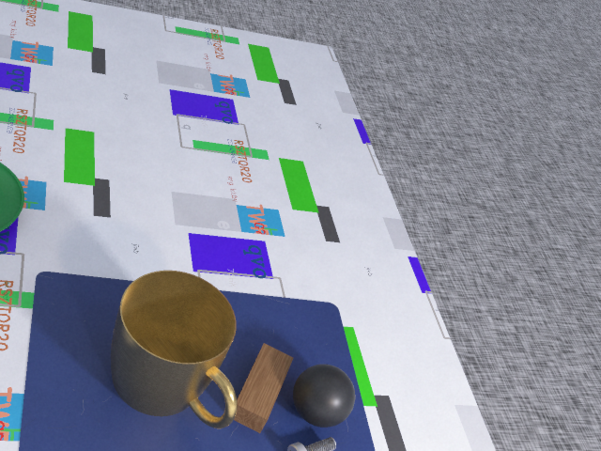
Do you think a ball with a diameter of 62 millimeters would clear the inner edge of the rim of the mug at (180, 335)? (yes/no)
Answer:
yes
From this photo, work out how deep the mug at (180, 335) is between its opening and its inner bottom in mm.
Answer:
86
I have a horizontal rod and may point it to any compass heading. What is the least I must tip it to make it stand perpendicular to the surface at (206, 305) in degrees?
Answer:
1
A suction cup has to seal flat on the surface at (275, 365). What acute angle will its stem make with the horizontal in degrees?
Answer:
90
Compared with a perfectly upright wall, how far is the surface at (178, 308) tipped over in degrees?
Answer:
4
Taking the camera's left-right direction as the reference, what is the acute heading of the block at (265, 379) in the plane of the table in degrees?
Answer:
73
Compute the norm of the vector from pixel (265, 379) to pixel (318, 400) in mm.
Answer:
56
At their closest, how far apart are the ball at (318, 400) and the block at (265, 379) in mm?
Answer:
10
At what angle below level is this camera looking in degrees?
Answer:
39
